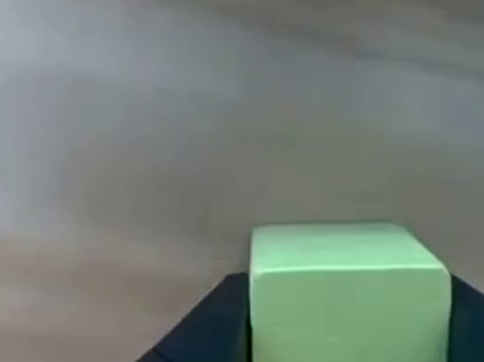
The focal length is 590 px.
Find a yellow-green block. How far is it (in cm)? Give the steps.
Pixel: (350, 283)
Endpoints: (252, 339), (446, 339)
Size in pixels = 446 - 252 = 194 px
Real size: about 2.8 cm
Depth = focal length * real size / size in pixels = 590 * 2.8 / 194 = 8.5 cm
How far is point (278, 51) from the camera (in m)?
0.112
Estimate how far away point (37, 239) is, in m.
0.119
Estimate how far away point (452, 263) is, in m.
0.119
